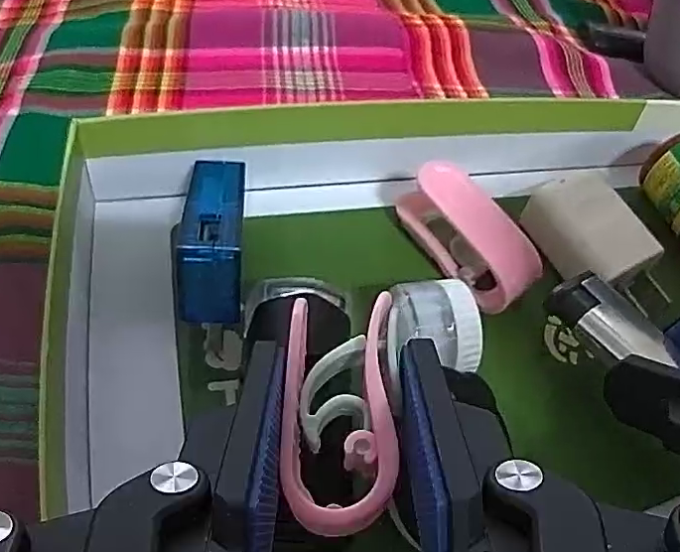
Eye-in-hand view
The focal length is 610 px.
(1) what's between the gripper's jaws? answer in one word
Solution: clip
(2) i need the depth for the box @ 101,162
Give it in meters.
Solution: 0.175
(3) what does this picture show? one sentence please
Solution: a gripper with black and blue jaws is over a shallow green and white box of small items, including pink clips, a blue plastic object and a white-capped clear container, on a colorful cloth.
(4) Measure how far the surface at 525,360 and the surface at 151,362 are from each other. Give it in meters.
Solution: 0.105
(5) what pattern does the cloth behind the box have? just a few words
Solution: colorful plaid stripes
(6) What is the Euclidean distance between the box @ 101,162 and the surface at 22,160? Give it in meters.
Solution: 0.044
